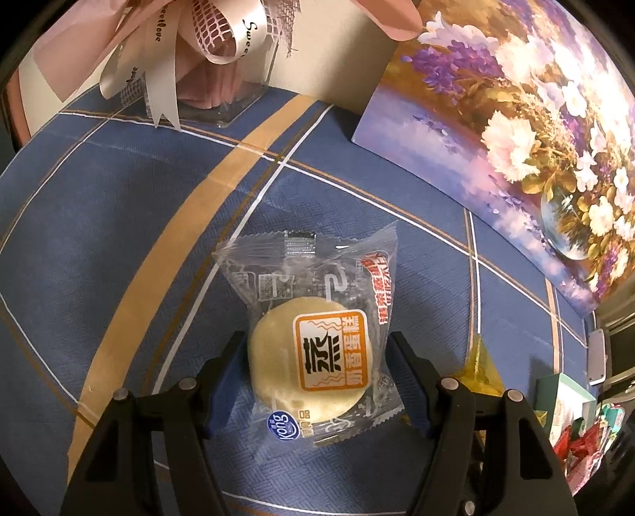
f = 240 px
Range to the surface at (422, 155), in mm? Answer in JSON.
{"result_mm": 214}
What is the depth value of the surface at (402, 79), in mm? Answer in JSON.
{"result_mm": 162}
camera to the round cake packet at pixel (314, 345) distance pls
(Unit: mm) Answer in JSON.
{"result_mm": 86}
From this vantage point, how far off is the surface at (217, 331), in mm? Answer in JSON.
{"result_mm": 120}
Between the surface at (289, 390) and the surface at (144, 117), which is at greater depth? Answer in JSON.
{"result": "surface at (144, 117)"}
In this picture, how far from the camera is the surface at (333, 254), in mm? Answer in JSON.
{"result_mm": 101}
